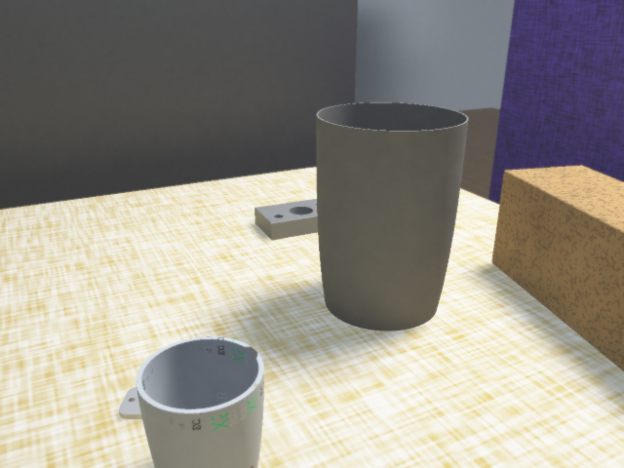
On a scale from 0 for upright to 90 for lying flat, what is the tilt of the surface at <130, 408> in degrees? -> 90°.
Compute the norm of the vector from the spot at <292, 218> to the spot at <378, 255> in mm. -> 210 millimeters.
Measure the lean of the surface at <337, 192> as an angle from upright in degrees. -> 1°.
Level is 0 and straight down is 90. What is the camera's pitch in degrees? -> 23°.
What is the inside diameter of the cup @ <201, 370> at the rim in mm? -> 56 millimeters.
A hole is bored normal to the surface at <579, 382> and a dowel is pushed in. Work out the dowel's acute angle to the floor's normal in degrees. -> 0°.
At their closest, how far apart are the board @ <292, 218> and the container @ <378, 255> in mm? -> 108 millimeters.
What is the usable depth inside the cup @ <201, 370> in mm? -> 63 millimeters.
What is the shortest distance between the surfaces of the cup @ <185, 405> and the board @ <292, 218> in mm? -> 290 millimeters.
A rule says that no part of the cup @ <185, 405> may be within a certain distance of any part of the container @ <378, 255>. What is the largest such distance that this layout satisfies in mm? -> 137 millimeters.
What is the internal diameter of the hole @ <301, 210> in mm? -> 26 millimeters.
